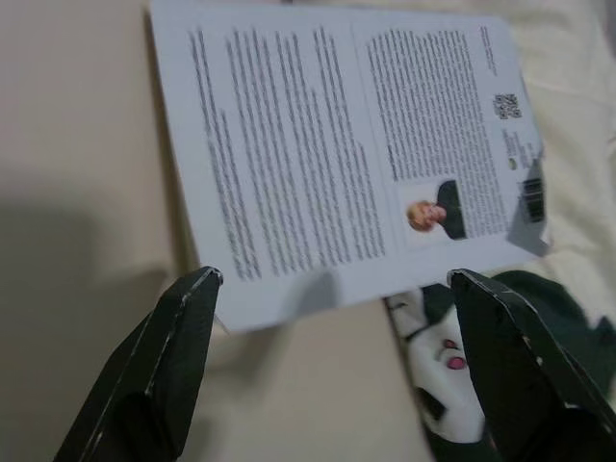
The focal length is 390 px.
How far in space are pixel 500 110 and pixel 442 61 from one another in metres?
0.040

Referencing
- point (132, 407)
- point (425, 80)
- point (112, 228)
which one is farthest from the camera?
point (425, 80)

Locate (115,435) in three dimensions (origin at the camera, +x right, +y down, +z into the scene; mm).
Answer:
(-31, 33, 63)

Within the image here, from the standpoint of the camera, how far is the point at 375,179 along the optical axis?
0.576 feet

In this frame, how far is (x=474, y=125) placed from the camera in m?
0.196

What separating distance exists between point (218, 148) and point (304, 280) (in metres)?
0.060

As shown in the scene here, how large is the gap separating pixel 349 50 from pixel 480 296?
0.430 feet

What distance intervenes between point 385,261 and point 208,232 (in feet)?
0.252

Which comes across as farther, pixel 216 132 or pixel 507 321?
pixel 216 132

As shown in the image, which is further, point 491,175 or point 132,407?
point 491,175

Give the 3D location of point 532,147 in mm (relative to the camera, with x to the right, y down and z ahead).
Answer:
(119, -44, 211)

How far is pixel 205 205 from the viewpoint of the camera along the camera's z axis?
0.142 m

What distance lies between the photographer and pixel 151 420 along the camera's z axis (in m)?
0.066

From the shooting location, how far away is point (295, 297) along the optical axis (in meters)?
0.152

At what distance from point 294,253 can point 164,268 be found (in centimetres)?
4.8

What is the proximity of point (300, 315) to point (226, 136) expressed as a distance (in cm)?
7.5

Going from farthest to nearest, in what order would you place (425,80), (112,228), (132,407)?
(425,80) > (112,228) > (132,407)

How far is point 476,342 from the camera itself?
0.304ft

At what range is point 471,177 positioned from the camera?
0.194 metres

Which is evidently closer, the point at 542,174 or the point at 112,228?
the point at 112,228

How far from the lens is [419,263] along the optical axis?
17.9cm

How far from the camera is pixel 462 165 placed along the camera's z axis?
0.192m

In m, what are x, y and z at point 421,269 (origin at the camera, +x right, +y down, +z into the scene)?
(0.050, 0.019, 0.179)
